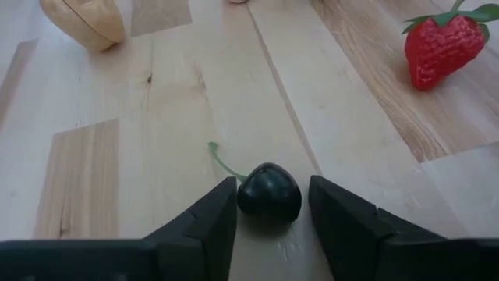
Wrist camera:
[INFO] the small dark round fruit at <269, 194> camera distance: 9.3 cm
[INFO] gripper opening for the small dark round fruit at <269, 194>: 2.3 cm
[INFO] camera range to the strawberry at <447, 37>: 11.9 cm
[INFO] Euclidean the strawberry at <447, 37>–the small dark round fruit at <269, 194>: 11.4 cm
